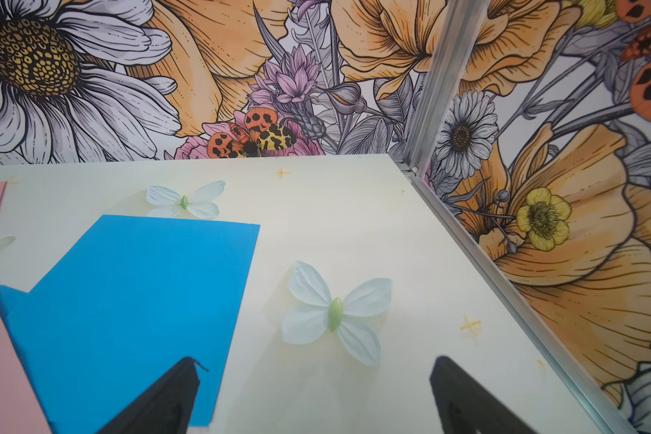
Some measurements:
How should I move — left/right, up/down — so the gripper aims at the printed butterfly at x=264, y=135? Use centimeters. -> It needs 9.7 cm to the left and 2.6 cm up.
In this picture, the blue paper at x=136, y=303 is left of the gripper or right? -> Hmm, left.
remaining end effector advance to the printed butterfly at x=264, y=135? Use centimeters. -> Estimated 39.8 cm.
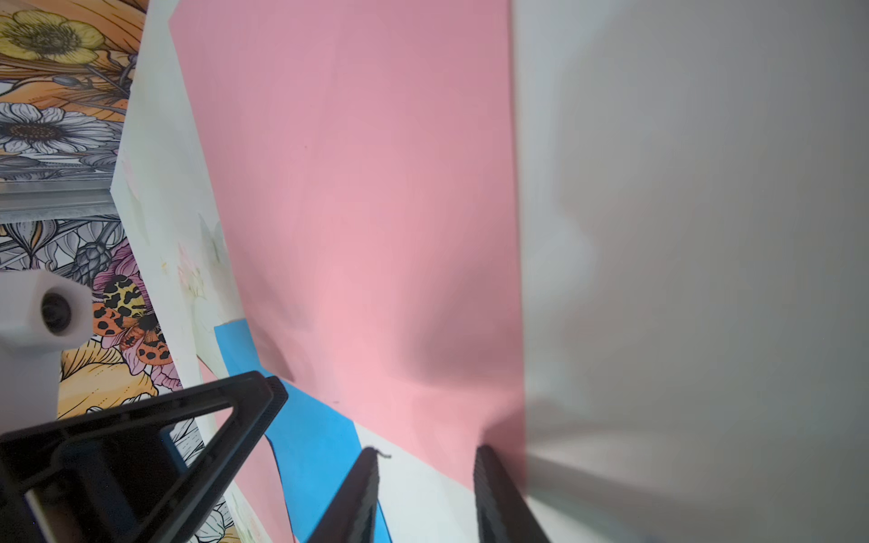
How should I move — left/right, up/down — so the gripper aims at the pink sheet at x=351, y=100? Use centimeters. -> It needs 2.2 cm to the left and 9.2 cm up.
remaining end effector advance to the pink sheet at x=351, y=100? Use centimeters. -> Estimated 3.2 cm.
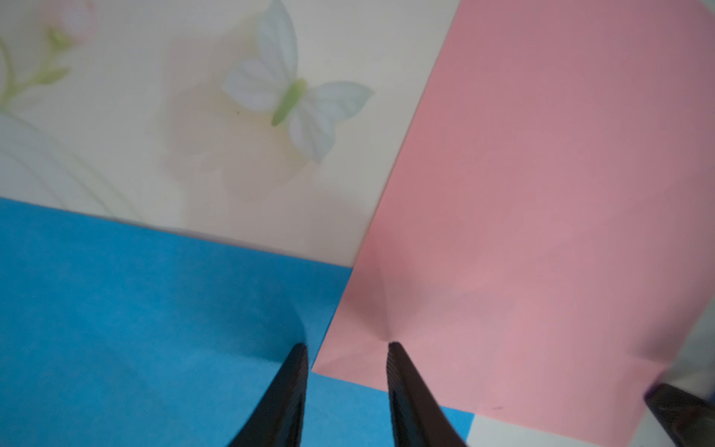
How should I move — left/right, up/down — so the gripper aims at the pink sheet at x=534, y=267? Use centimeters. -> It needs 8.1 cm to the right and 1.9 cm up.
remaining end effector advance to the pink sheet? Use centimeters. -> Estimated 2.7 cm.
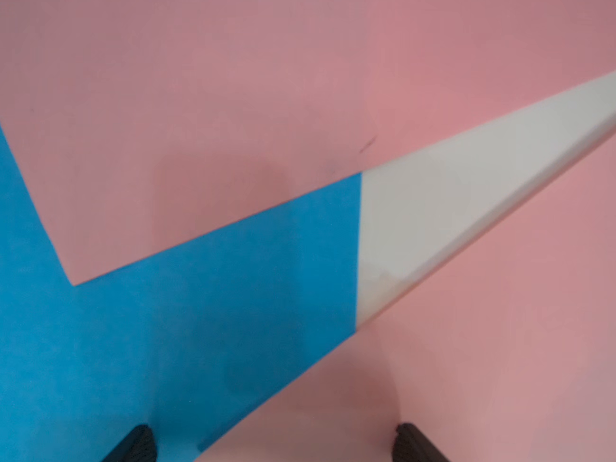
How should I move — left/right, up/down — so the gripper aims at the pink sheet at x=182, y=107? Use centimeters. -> It needs 2.7 cm to the left and 8.4 cm up.
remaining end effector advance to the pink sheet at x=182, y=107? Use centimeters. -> Estimated 3.4 cm.
